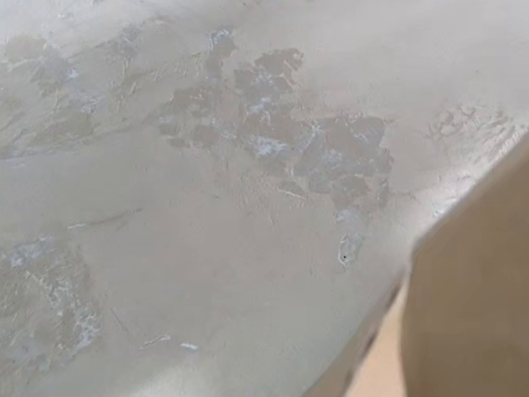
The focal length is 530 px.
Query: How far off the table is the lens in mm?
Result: about 309 millimeters
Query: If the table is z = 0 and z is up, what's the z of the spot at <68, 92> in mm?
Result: about 0 millimeters
